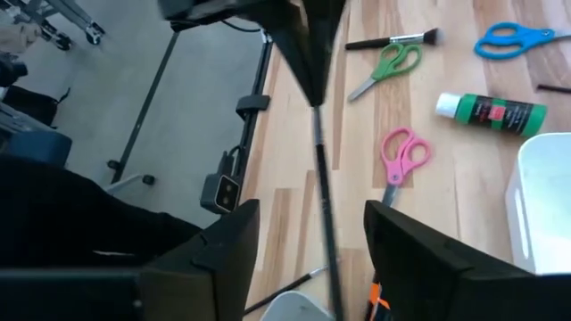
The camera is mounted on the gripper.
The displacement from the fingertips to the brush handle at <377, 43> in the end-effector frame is 128 mm to the right, 72 mm up and 379 mm forward.
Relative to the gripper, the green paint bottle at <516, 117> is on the right.
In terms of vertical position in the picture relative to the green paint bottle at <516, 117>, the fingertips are further down.
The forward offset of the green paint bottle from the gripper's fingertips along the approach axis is 200 mm.
